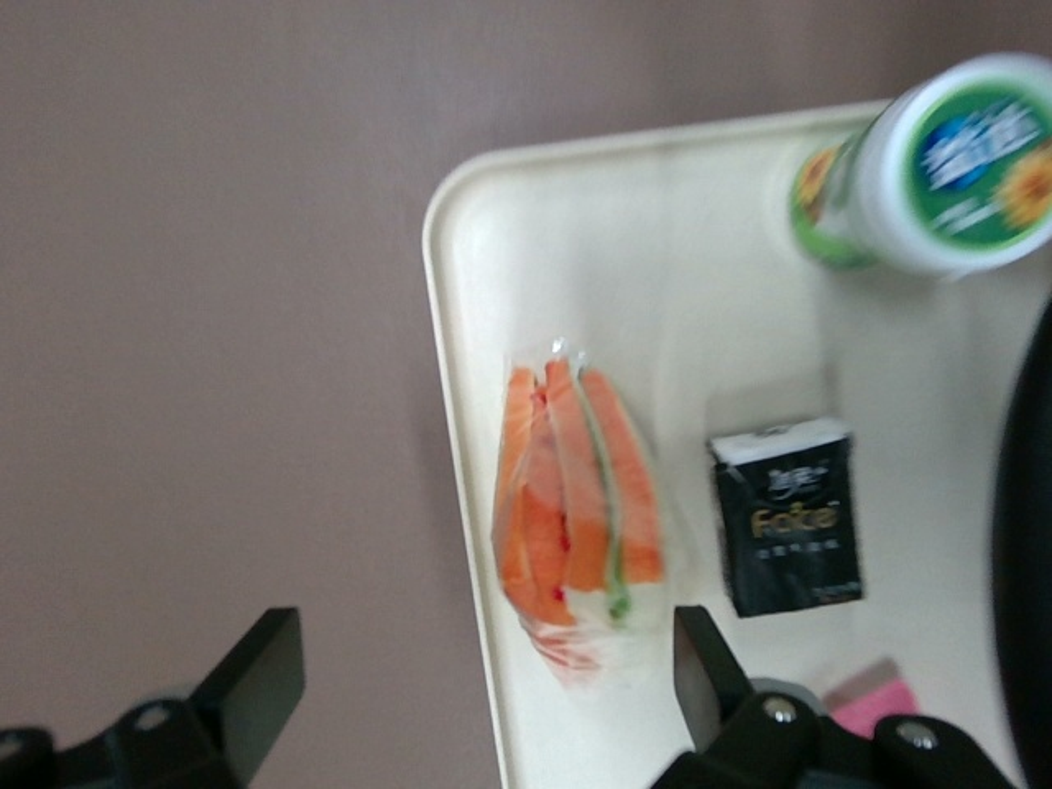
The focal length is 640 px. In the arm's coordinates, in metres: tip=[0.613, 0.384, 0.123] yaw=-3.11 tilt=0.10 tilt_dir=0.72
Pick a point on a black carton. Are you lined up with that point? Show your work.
Black carton: at (789, 518)
Spot straight below the gripper: (512, 542)
Gap right in the picture ≈ 0.102 m
Gap up in the picture ≈ -0.014 m, after correcting for the viewing angle (in raw pixels, the point is above the landing spot)
Picture right, in the arm's axes = (cos(yaw), sin(yaw)) = (cos(-3.11), sin(-3.11)) = (-1.000, -0.032)
Picture up, in the arm's axes = (-sin(yaw), cos(yaw)) = (0.032, -1.000)
Move = gap right * picture right + gap up * picture up = 0.102 * (-1.000, -0.032) + (-0.014) * (0.032, -1.000) = (-0.102, 0.011) m
New position = tip + move = (0.613, 0.384) + (-0.102, 0.011) = (0.511, 0.395) m
Length of the move = sqrt((-0.102)^2 + 0.011^2) = 0.103 m
Lined up (within 0.02 m)? 0.103 >= 0.02, so no
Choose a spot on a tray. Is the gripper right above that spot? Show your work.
Tray: at (479, 413)
Spot straight below the gripper: (512, 542)
Gap right in the picture ≈ -0.023 m
Gap up in the picture ≈ 0.023 m
Picture right, in the arm's axes = (cos(yaw), sin(yaw)) = (cos(-3.11), sin(-3.11)) = (-1.000, -0.032)
Picture up, in the arm's axes = (-sin(yaw), cos(yaw)) = (0.032, -1.000)
Move = gap right * picture right + gap up * picture up = -0.023 * (-1.000, -0.032) + 0.023 * (0.032, -1.000) = (0.024, -0.022) m
New position = tip + move = (0.613, 0.384) + (0.024, -0.022) = (0.637, 0.362) m
Length of the move = sqrt(0.024^2 + (-0.022)^2) = 0.033 m
Lined up (within 0.02 m)? 0.033 >= 0.02, so no
